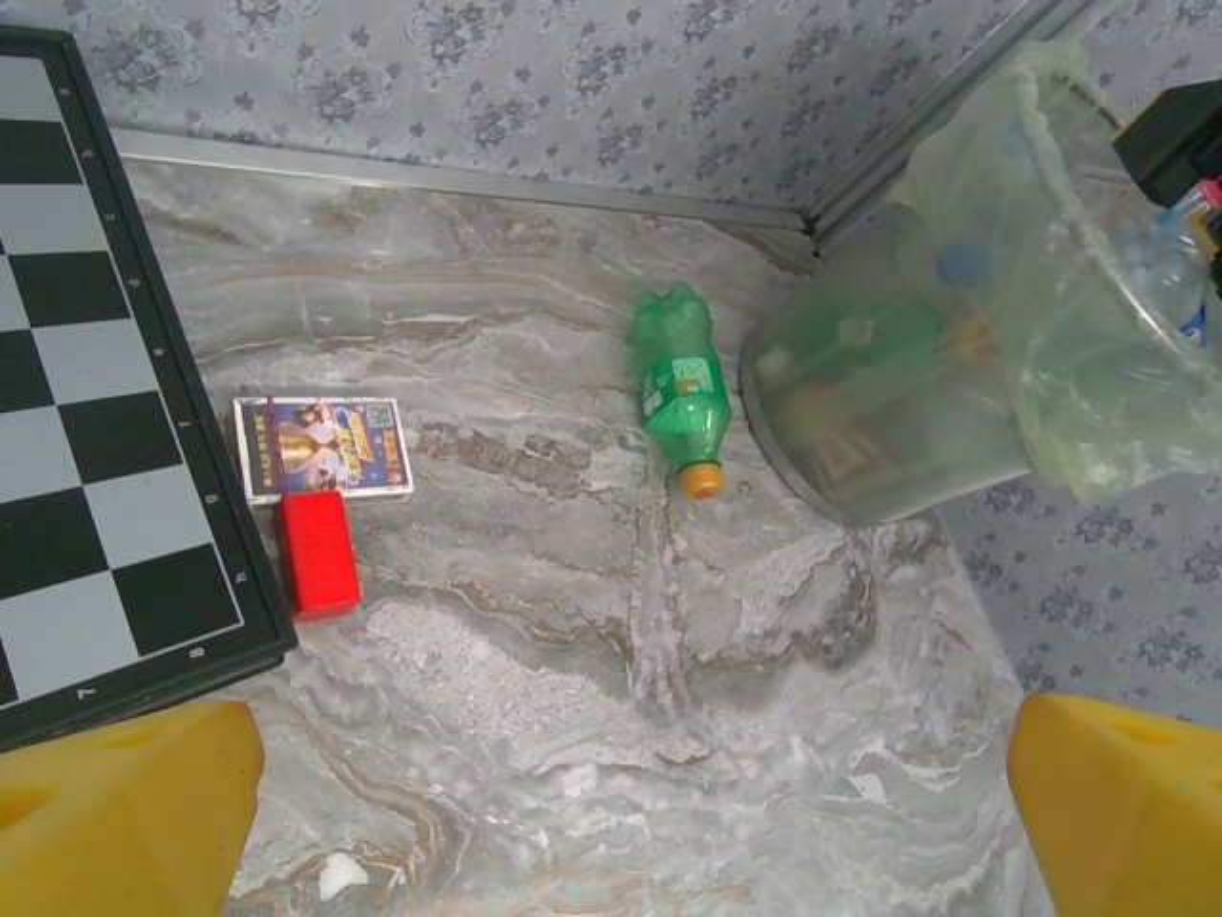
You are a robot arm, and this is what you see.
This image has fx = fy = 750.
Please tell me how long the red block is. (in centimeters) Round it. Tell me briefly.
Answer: It's about 6 cm long.
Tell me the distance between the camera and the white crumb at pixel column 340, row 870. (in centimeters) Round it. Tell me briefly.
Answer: Approximately 34 cm.
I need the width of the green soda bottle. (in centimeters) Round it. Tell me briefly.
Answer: It measures about 6 cm.
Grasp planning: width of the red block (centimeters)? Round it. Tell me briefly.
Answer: 3 cm or so.
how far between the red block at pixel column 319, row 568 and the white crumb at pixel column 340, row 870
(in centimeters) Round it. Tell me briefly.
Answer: I'd say 14 cm.
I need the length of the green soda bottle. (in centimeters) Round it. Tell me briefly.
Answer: That's around 15 cm.
